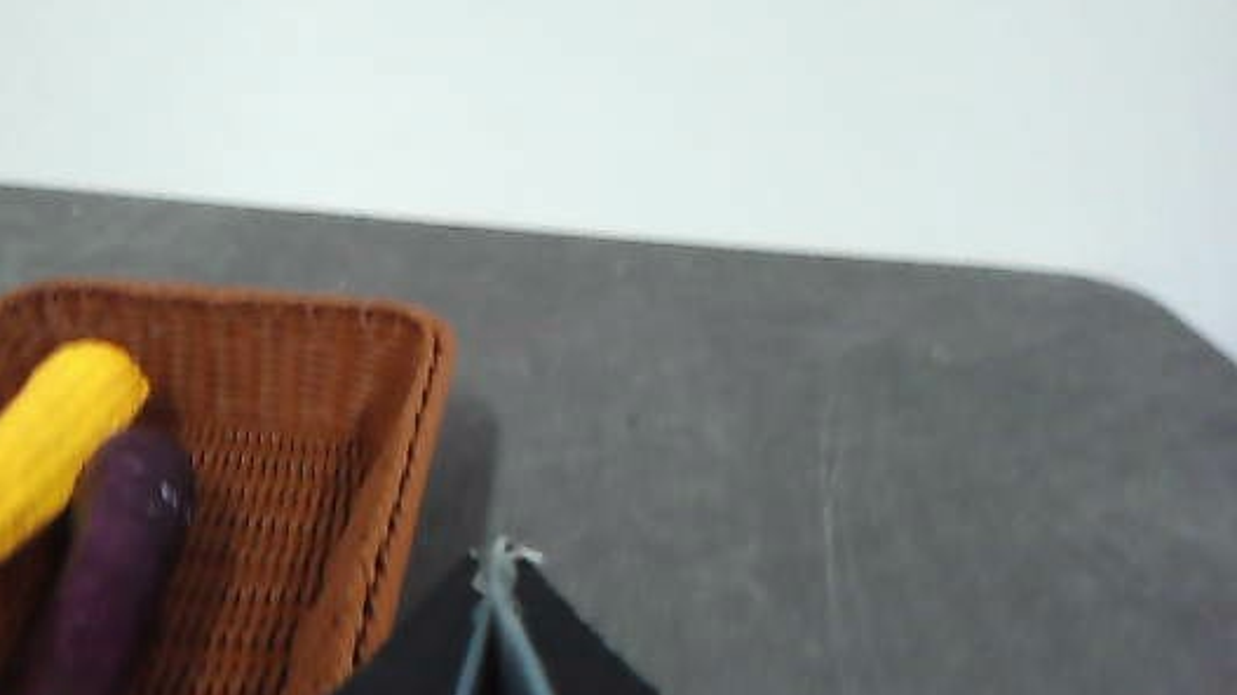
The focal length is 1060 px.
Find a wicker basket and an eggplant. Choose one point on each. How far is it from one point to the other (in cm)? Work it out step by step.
Wicker basket: pixel (306, 400), depth: about 46.5 cm
Eggplant: pixel (134, 494), depth: about 34.3 cm
Gap across the image: about 4.2 cm
Depth gap = 46.5 - 34.3 = 12.2 cm
Straight-line distance = sqrt(gap across the image^2 + depth gap^2) = sqrt(4.2^2 + 12.2^2) = 12.9 cm
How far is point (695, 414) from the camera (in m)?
0.540
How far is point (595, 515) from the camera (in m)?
0.452
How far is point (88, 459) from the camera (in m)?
0.373
